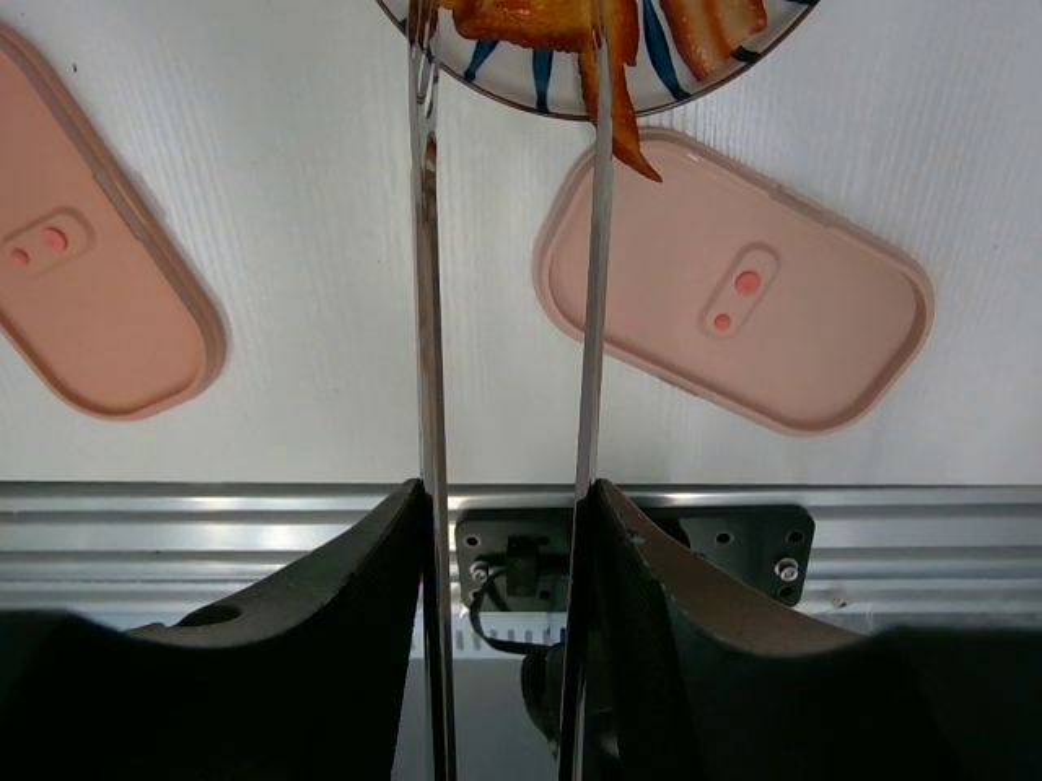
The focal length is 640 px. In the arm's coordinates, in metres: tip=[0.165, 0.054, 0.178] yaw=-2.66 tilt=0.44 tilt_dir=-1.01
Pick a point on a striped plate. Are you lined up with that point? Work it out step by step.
Striped plate: pixel (526, 80)
Going straight down, the gripper lands at: (522, 286)
Gap right in the image ≈ 0.001 m
Gap up in the image ≈ 0.088 m
Image right, in the arm's axes = (cos(yaw), sin(yaw)) = (cos(-2.66), sin(-2.66)) = (-0.886, -0.463)
Image up, in the arm's axes = (-sin(yaw), cos(yaw)) = (0.463, -0.886)
Move = gap right × image right + gap up × image up = 0.001 × (-0.886, -0.463) + 0.088 × (0.463, -0.886) = (0.040, -0.078) m
Target = tip + move = (0.165, 0.054) + (0.040, -0.078) = (0.205, -0.024) m
Length of the move = √(0.040² + (-0.078)²) = 0.088 m
Lined up (within 0.02 m)? 0.088 ≥ 0.02, so no
